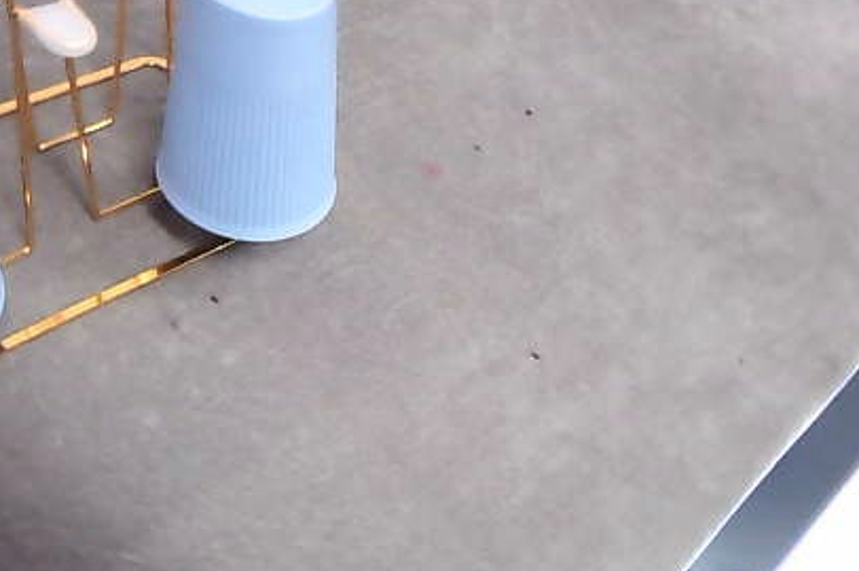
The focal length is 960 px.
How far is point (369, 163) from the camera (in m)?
0.55
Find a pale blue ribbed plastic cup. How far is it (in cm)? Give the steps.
Position in the image: (248, 140)
Opposite edges: (172, 84), (335, 84)
Span in pixels = 335 - 172 = 163 px
Physical span ~ 6.9 cm
Depth = focal length * physical span / span in pixels = 960 * 6.9 / 163 = 40.6 cm
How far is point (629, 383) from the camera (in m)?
0.52
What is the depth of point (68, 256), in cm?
46.9
